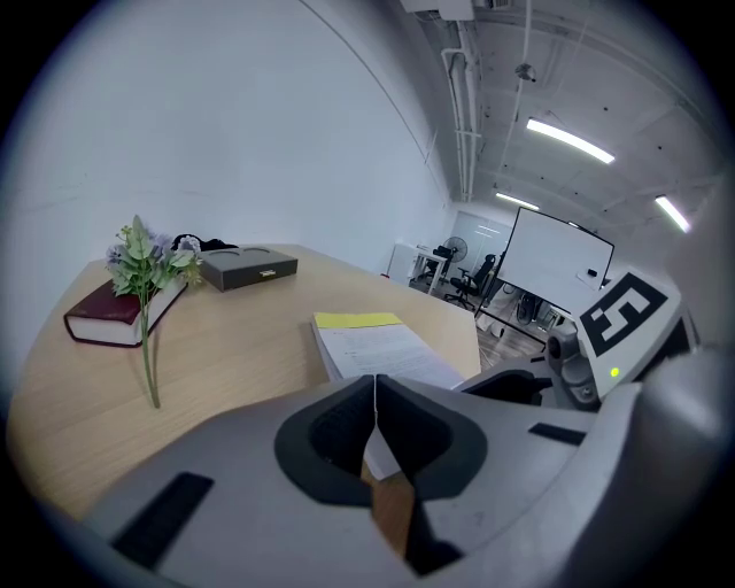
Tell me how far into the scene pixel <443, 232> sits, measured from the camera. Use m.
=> Somewhere near 4.874 m.
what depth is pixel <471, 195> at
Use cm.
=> The camera is 415.1 cm from pixel <471, 195>.
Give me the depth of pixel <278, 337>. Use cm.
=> Somewhere near 24.8 cm.
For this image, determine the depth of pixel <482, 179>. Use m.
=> Approximately 3.898 m.
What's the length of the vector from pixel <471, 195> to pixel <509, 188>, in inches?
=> About 43.4 in, straight-line.
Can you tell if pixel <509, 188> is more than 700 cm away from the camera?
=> No.
